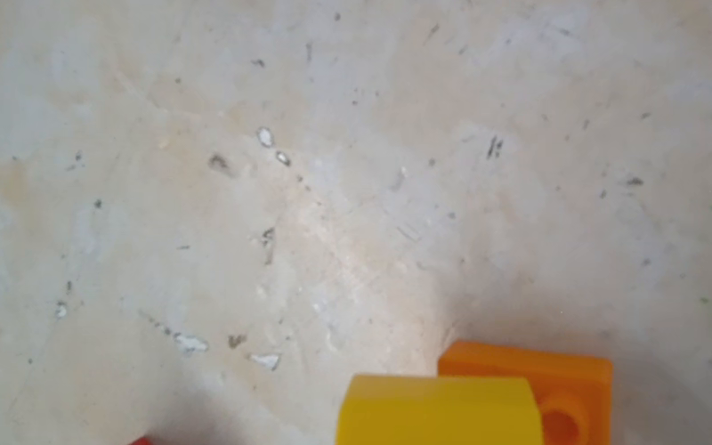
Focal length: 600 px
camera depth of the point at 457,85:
4.3 inches
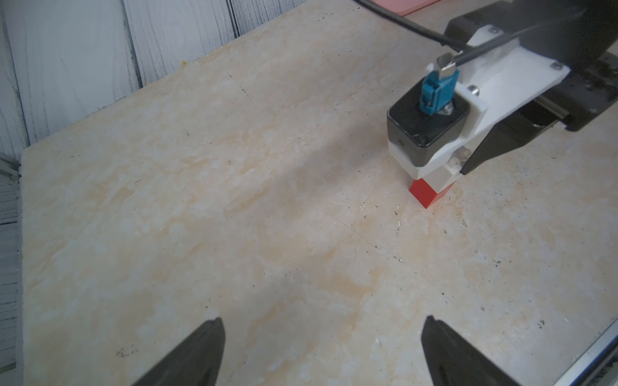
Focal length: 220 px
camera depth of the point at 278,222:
11.1 inches
